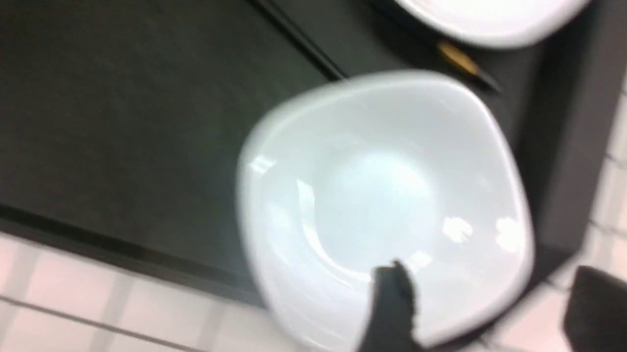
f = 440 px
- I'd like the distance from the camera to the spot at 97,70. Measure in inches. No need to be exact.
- ~9 in
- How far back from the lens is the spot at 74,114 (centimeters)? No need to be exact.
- ~23 cm
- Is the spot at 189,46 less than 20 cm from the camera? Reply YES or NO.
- NO
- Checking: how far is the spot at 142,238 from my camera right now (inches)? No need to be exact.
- ~9 in
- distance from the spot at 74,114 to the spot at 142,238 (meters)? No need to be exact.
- ~0.07 m
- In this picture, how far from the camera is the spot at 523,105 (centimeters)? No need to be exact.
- ~25 cm
